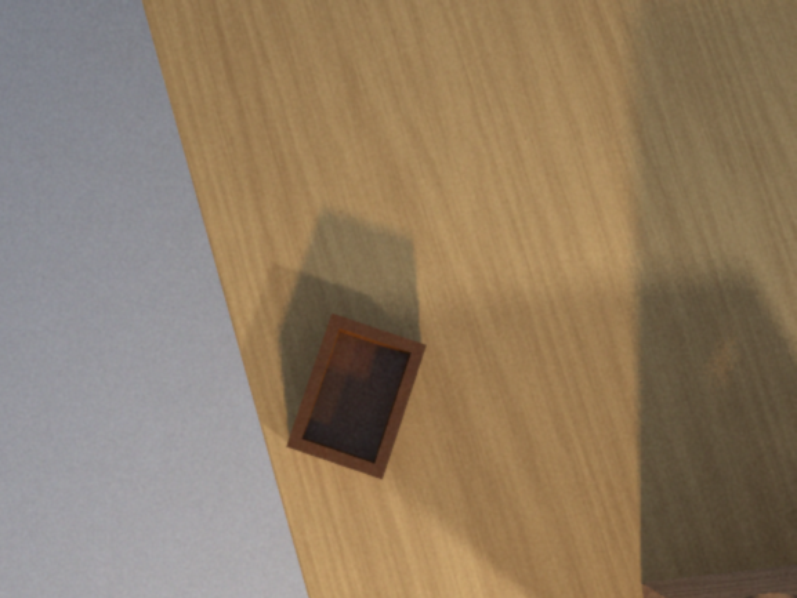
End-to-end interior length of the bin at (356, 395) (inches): 3.1
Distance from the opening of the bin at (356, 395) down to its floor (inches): 0.9
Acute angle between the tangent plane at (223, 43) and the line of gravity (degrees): 90
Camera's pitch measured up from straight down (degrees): 9
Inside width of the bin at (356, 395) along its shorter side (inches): 2.0
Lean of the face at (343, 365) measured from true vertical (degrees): 90
